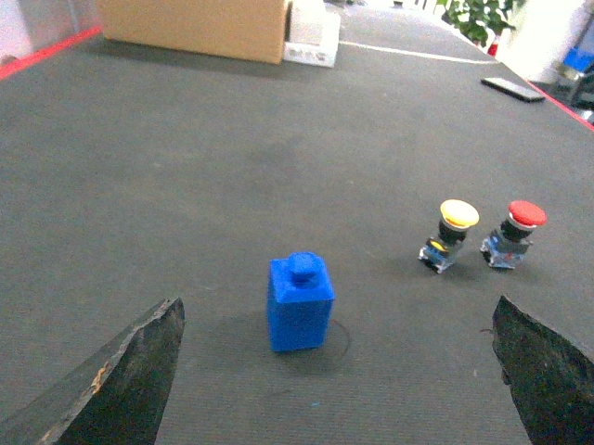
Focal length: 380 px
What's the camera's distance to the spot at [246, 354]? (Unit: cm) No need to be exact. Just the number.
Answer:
32
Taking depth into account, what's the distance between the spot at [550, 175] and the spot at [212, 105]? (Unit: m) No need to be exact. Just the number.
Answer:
0.64
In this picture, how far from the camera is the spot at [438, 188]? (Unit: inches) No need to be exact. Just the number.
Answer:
23
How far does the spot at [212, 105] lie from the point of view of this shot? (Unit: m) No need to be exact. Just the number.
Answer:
0.73
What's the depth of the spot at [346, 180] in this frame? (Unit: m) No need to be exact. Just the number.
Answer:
0.57
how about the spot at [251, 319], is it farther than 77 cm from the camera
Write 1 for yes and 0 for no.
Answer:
0
